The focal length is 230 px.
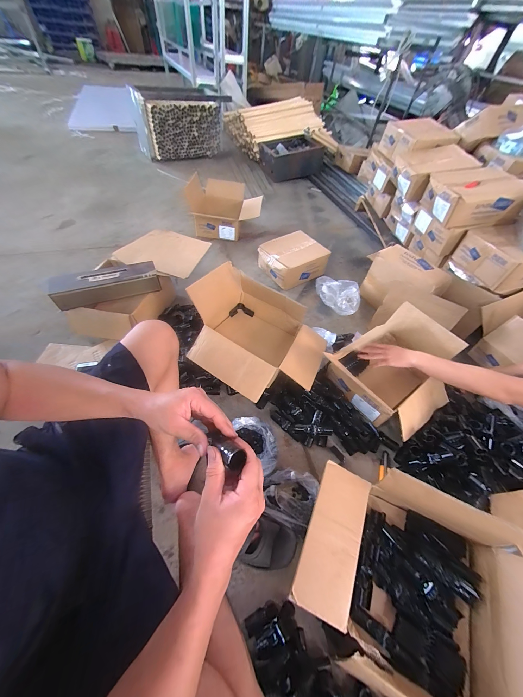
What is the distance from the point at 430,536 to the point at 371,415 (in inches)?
13.49

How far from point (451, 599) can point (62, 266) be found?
83.48 inches

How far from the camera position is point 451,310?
3.248 feet

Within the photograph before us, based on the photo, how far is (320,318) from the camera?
1.171m

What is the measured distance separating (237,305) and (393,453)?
83.2 cm

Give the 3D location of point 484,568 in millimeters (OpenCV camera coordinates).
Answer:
(536, 530, 563)

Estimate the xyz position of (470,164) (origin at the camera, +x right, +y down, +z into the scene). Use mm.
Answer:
(1067, -939, 1193)

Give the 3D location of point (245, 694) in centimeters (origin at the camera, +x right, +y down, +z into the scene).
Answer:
(-2.1, 45.5, 30.7)

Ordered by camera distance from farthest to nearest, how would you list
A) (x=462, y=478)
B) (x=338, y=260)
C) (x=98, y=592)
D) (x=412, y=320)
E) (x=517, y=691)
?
(x=338, y=260) → (x=412, y=320) → (x=462, y=478) → (x=517, y=691) → (x=98, y=592)

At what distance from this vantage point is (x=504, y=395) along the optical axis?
0.639 m

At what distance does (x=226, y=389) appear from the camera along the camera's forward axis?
0.904 m

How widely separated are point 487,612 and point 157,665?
0.718m

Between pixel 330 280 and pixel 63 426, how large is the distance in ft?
3.927

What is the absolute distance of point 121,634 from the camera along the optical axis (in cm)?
33.6

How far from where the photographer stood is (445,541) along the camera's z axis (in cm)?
59.3

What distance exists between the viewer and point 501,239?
1096 millimetres

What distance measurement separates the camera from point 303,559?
1.742ft

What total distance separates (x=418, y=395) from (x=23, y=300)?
185.6 centimetres

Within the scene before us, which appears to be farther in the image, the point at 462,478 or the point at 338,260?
the point at 338,260

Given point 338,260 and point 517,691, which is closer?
point 517,691

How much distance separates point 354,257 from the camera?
58.23 inches

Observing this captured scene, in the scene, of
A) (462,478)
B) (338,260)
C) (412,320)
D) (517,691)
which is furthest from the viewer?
(338,260)

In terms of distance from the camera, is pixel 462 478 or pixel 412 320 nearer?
pixel 462 478
